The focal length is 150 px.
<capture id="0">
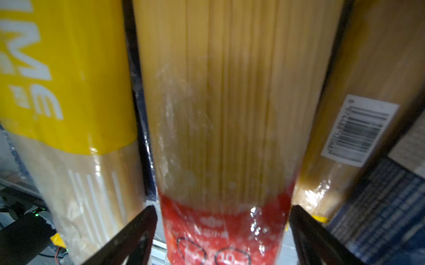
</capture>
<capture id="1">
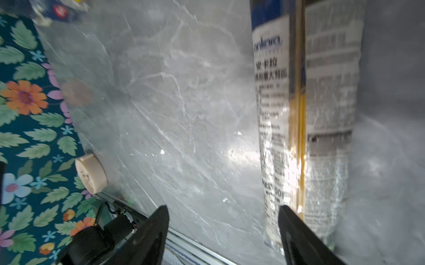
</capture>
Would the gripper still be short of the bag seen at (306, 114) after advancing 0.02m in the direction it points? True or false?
true
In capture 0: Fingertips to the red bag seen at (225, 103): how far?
About 0.070m straight-line.
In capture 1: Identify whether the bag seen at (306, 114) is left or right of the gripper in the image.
Hmm, right.
